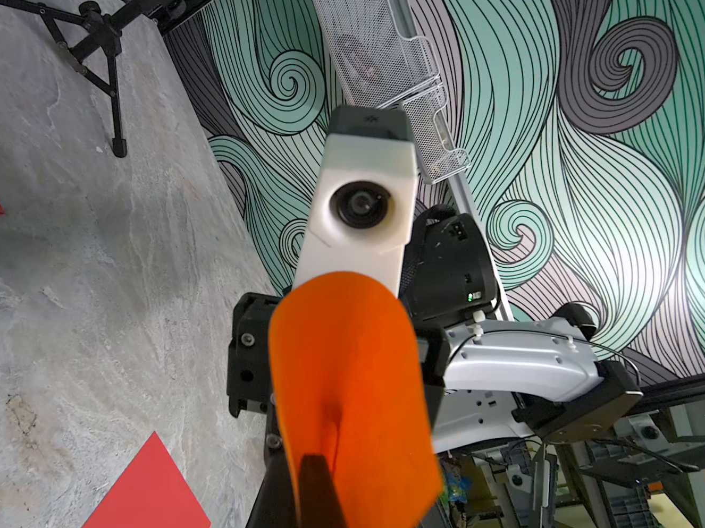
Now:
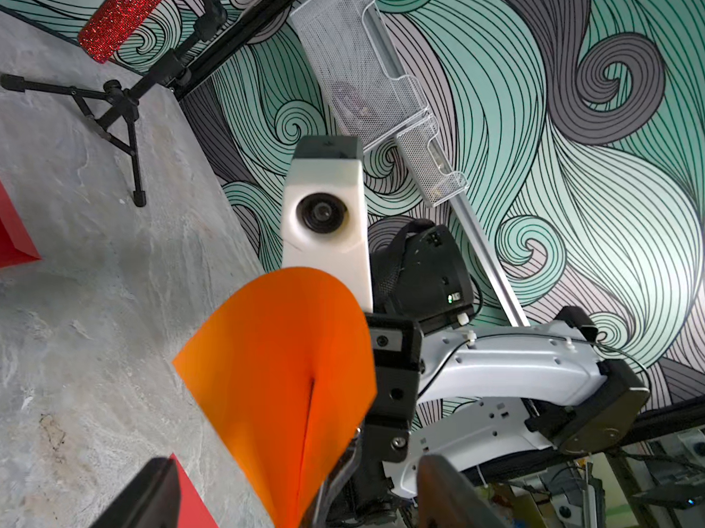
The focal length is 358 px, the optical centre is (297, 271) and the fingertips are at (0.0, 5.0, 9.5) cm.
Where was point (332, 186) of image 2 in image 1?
[378, 173]
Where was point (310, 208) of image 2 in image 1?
[347, 198]
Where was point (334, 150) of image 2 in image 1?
[379, 127]
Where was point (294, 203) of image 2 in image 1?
[329, 190]
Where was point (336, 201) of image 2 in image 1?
[381, 192]
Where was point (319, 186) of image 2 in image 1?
[363, 172]
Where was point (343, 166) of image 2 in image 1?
[392, 149]
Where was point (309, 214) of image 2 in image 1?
[345, 205]
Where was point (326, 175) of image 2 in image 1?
[371, 159]
